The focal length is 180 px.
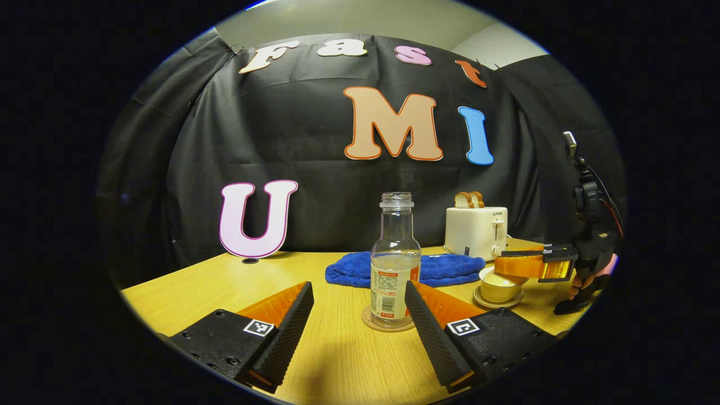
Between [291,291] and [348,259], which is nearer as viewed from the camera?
[291,291]

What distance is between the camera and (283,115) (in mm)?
512

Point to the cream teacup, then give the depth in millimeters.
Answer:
(498, 289), 163 millimeters

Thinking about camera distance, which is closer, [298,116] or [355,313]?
[355,313]

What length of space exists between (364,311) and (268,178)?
51.0cm

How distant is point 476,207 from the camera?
1.331ft

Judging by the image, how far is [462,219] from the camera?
424 mm

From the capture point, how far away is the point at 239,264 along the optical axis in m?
0.392

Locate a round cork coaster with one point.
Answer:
(367, 320)

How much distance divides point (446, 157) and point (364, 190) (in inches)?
12.55

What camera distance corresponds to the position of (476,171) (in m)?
0.553

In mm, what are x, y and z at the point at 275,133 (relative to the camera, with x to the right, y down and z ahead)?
(-282, -283, 516)

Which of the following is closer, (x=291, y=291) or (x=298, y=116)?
(x=291, y=291)

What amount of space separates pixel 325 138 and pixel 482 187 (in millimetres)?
591

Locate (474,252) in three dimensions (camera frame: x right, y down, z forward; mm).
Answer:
(274, 122, 352)

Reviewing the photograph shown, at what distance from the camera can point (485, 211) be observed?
13.37 inches

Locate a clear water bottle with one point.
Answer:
(395,265)

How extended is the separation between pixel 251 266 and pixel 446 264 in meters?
0.476

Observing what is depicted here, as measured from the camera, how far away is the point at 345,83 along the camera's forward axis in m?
0.507

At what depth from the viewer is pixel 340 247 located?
1.836ft
